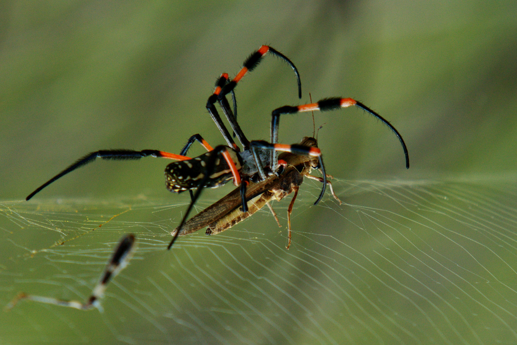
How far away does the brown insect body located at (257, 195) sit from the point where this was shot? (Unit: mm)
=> 101 millimeters.
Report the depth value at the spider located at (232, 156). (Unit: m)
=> 0.107 meters.
